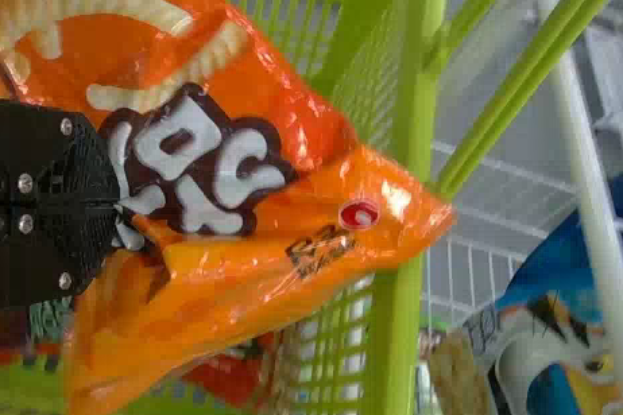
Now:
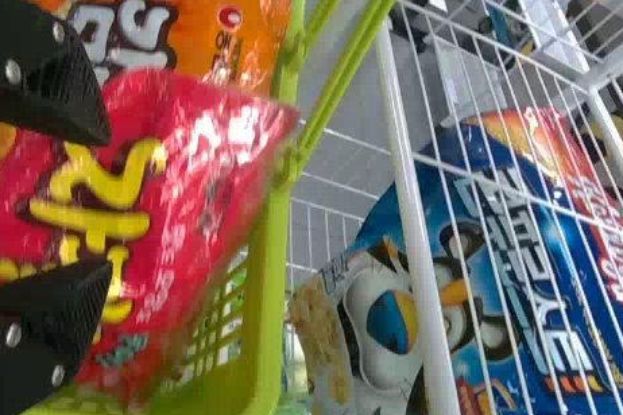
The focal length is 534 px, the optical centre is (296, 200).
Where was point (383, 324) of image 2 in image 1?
[549, 405]
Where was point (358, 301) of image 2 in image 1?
[515, 371]
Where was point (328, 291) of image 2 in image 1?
[475, 353]
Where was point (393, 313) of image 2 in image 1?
[562, 392]
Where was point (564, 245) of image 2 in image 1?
out of view
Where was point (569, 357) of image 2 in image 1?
out of view
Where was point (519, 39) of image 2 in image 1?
out of view
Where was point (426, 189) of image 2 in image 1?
hidden
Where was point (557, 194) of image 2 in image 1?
out of view
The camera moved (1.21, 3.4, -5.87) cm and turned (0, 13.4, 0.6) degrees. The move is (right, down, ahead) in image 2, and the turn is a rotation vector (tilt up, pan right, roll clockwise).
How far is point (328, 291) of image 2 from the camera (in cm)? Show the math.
In image 1: (475, 353)
Lens distortion: small
Without the rotation = (475, 353) rotated by (0, -13.4, -0.6) degrees = (345, 344)
Parallax in y = 344 − 291 = 53 px
Pixels from centre = 344 − 200 = 144 px
Depth = (focal length × move down − pixels from centre × move ahead) ÷ parallax = (534 × 3.4 − 144 × (-5.87)) ÷ 53 = (1815.6 − (-845.28)) ÷ 53 = 2660.88 ÷ 53 = 50.2 cm
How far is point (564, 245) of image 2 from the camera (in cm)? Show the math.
In image 1: out of view, so can't triangulate
Depth by eye ≈ 38.1 cm
